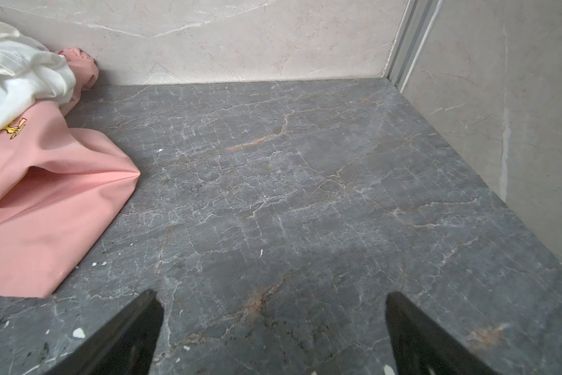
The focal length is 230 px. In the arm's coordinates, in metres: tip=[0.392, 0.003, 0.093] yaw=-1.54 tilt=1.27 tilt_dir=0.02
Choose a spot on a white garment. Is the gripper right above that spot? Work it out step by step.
White garment: at (9, 71)
Spot straight below the gripper: (268, 348)
Offset right in the image: about -0.249 m
Offset up in the image: about 0.187 m
Image right, in the arm's axes = (cos(yaw), sin(yaw)) = (cos(-1.54), sin(-1.54)) = (0.031, -1.000)
Image up, in the arm's axes = (-sin(yaw), cos(yaw)) = (1.000, 0.031)
Move = offset right * image right + offset up * image up = -0.249 * (0.031, -1.000) + 0.187 * (1.000, 0.031) = (0.179, 0.255) m
Target = tip + move = (0.392, 0.003) + (0.179, 0.255) = (0.571, 0.258) m
Distance to move = sqrt(0.179^2 + 0.255^2) = 0.312 m
Lined up (within 0.02 m)? 0.312 >= 0.02, so no
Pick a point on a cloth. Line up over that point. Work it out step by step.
Cloth: at (48, 181)
Spot straight below the gripper: (268, 348)
Offset right in the image: about -0.198 m
Offset up in the image: about 0.109 m
Image right, in the arm's axes = (cos(yaw), sin(yaw)) = (cos(-1.54), sin(-1.54)) = (0.031, -1.000)
Image up, in the arm's axes = (-sin(yaw), cos(yaw)) = (1.000, 0.031)
Move = offset right * image right + offset up * image up = -0.198 * (0.031, -1.000) + 0.109 * (1.000, 0.031) = (0.103, 0.201) m
Target = tip + move = (0.392, 0.003) + (0.103, 0.201) = (0.495, 0.204) m
Distance to move = sqrt(0.103^2 + 0.201^2) = 0.226 m
Lined up to begin with (within 0.02 m)? 0.226 >= 0.02, so no
